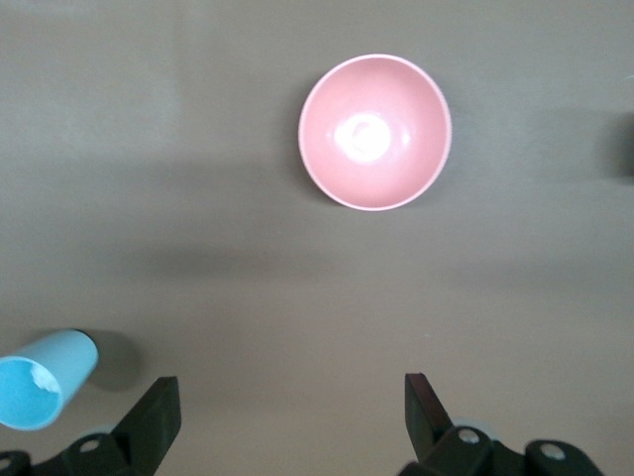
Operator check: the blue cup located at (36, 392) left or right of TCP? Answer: left
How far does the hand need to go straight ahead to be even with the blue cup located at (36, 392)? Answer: 22.6 centimeters
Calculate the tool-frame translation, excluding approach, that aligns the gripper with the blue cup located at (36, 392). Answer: left by 28.5 centimeters, down by 12.8 centimeters
